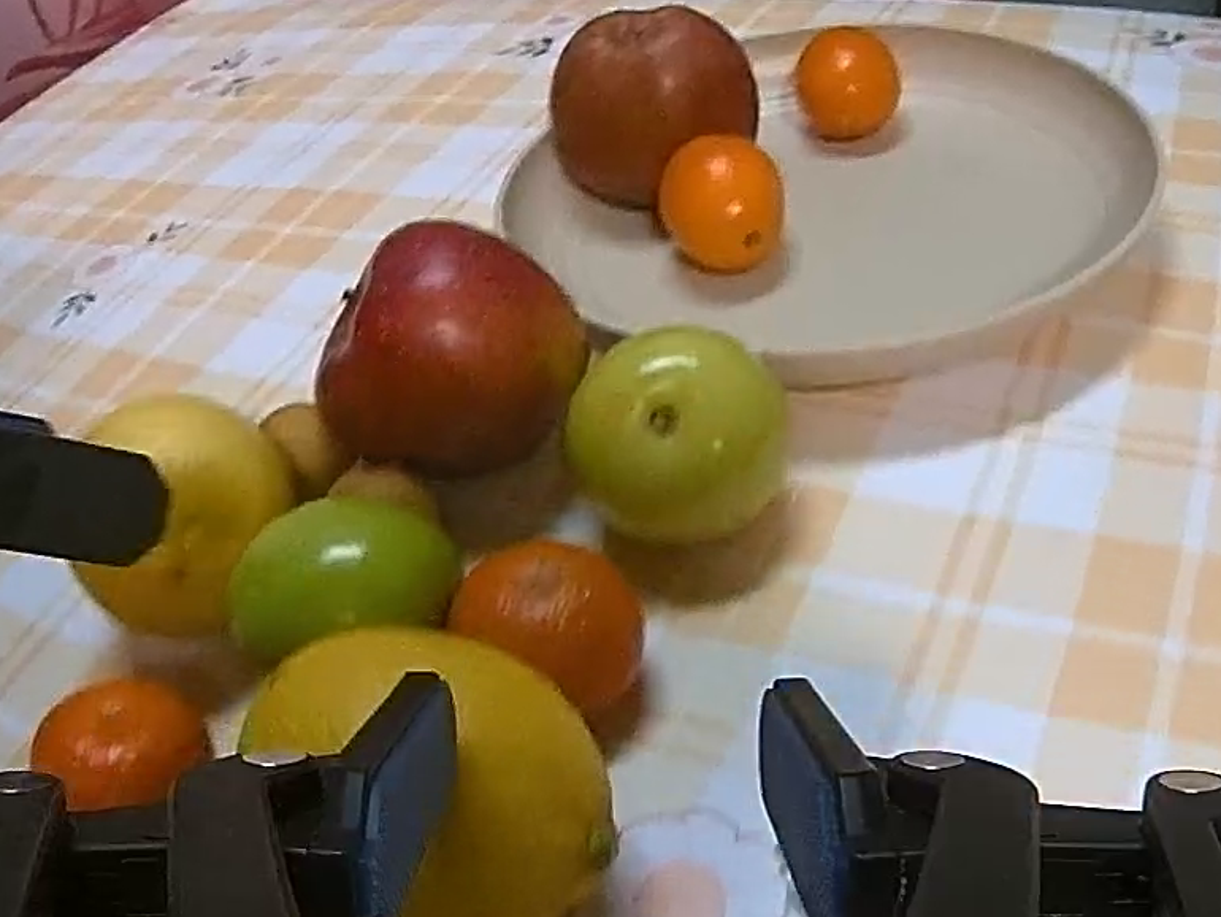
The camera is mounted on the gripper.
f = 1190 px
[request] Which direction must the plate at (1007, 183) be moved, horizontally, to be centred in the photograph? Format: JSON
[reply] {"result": "left"}
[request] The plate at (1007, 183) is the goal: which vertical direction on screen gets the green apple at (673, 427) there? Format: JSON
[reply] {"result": "up"}
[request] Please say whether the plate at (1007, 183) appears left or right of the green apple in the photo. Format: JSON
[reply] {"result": "right"}
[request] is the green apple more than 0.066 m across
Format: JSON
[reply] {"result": false}
